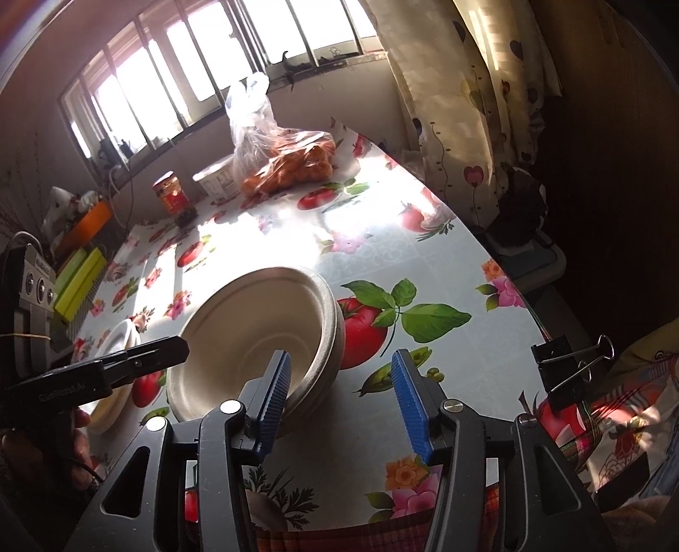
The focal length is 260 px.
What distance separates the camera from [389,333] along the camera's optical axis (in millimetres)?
192

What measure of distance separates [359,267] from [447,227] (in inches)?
3.87

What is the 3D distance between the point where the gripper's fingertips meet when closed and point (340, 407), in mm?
56

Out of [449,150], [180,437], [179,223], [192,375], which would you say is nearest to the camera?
[180,437]

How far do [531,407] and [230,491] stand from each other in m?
0.165

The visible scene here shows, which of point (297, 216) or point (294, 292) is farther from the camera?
point (297, 216)

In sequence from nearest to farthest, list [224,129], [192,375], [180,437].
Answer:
[180,437] → [192,375] → [224,129]

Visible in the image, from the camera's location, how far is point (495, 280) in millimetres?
185

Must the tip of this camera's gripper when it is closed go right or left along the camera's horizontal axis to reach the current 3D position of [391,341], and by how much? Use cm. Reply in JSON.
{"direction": "right", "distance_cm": 3.8}

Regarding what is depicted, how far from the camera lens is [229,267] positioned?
0.333 meters

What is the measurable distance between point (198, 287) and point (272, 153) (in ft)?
0.950

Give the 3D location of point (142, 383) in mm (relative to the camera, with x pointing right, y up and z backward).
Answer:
(-239, -115, -236)

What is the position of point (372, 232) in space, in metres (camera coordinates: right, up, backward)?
(0.038, 0.062, -0.283)

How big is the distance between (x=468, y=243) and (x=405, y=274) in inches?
2.66

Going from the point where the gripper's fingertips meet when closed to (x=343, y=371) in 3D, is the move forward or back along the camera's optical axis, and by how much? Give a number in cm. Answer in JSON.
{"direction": "forward", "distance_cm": 5.3}

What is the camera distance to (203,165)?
65.7cm

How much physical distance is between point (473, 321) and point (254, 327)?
0.170m

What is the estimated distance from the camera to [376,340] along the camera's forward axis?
0.191 metres

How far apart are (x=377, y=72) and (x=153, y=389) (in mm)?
844

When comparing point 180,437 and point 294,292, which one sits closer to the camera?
point 180,437

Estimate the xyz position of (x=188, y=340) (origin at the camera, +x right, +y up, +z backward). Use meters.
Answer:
(-0.116, -0.040, -0.175)

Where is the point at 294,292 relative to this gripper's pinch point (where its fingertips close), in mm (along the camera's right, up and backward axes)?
(-32, 34, -55)

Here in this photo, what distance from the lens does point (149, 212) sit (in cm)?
70.0

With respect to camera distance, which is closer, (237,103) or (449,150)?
(237,103)

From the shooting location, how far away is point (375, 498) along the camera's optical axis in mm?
114

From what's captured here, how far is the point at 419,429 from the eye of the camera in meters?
0.072

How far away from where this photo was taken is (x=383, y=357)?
0.180 m
